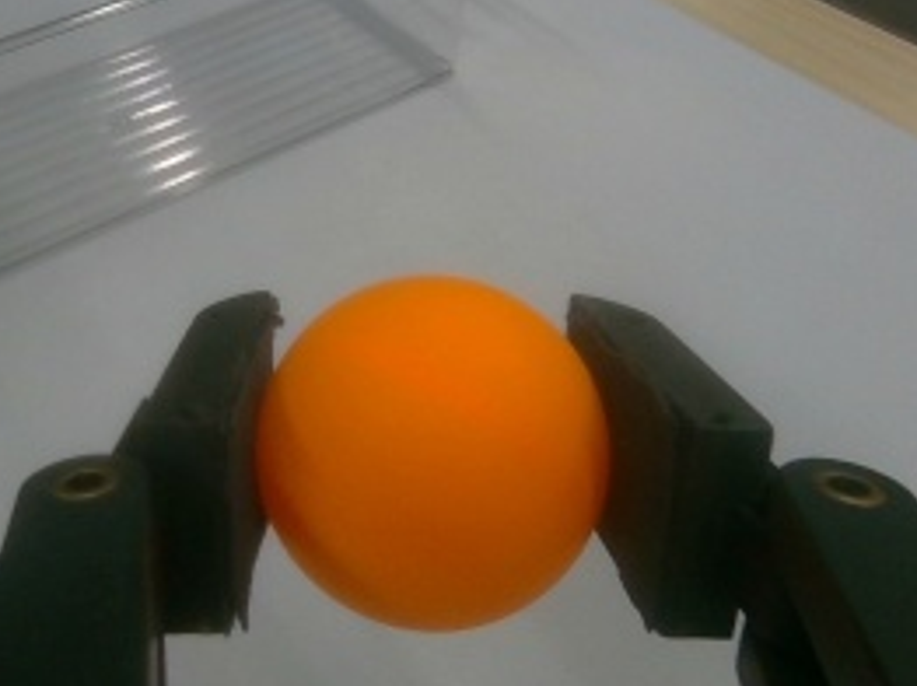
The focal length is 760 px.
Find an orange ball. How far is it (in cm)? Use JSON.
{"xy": [428, 421], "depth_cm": 7.3}
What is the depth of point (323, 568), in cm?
7.7
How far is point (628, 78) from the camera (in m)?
0.304
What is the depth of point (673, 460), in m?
0.070
